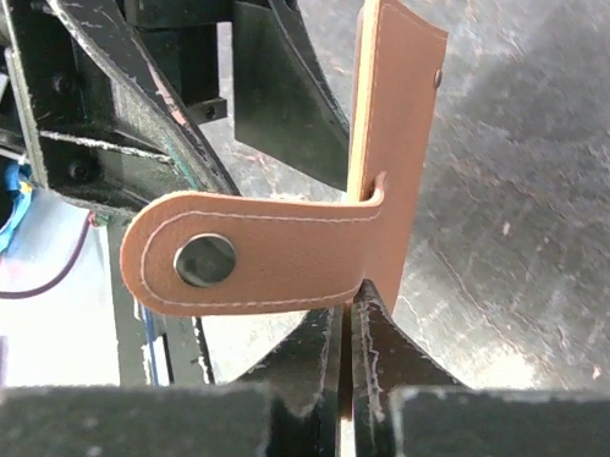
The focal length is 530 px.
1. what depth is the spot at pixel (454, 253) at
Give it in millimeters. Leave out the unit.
249
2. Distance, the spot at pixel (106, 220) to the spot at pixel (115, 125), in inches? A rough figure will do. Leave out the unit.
18
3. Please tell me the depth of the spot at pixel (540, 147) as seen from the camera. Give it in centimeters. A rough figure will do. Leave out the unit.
23
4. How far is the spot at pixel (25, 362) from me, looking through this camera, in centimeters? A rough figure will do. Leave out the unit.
69
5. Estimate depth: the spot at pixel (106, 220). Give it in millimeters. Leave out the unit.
604
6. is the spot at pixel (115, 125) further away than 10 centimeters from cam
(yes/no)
Yes.
